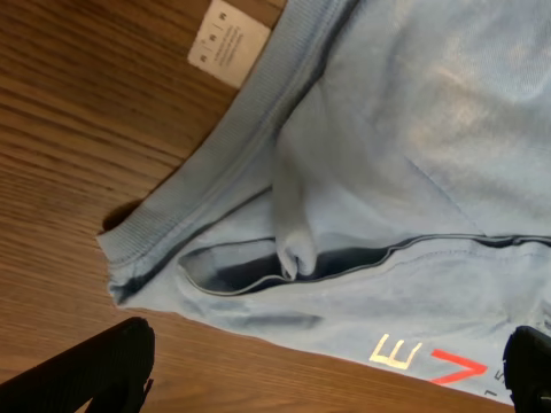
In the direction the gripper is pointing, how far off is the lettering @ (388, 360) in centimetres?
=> 11.8 cm.
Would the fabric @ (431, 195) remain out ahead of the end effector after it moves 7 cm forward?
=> Yes.
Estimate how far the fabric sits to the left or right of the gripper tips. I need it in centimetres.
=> Right by 5.0 cm.
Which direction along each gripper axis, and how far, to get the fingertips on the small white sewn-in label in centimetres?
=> Left by 3.8 cm, up by 6.9 cm, forward by 8.7 cm.
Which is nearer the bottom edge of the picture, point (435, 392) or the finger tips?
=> Point (435, 392).
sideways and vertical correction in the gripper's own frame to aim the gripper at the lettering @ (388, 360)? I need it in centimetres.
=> Right by 4.1 cm, down by 14.2 cm.
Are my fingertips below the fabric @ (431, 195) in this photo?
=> Yes.
